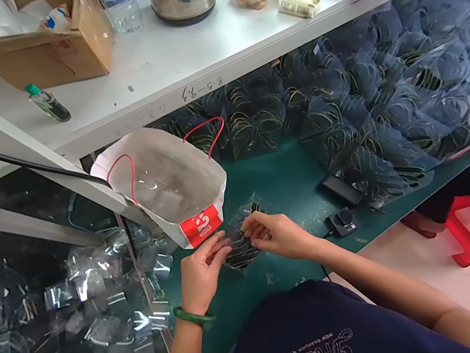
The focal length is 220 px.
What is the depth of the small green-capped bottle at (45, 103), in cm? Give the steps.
Opposite edges: (26, 85), (68, 120)
Physical span ≈ 8.5 cm
Span in the image = √((68 - 26)² + (120 - 85)²) = 55 px
Distance = focal length · physical span / span in the image = 220 · 8.5 / 55 = 34.0 cm
